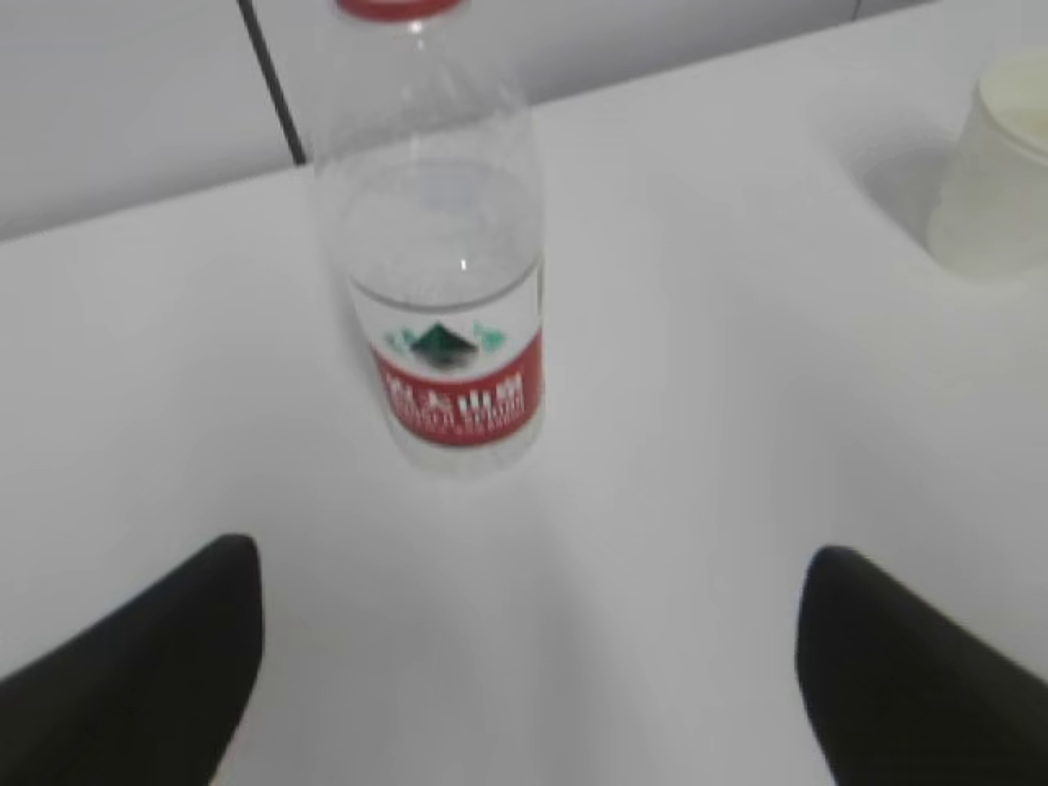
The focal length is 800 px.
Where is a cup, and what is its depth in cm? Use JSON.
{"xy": [988, 228], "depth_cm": 36.2}
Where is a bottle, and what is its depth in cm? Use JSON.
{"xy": [423, 146], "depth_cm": 20.7}
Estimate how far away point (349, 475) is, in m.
0.338
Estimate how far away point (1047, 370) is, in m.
0.357
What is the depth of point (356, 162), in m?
0.210
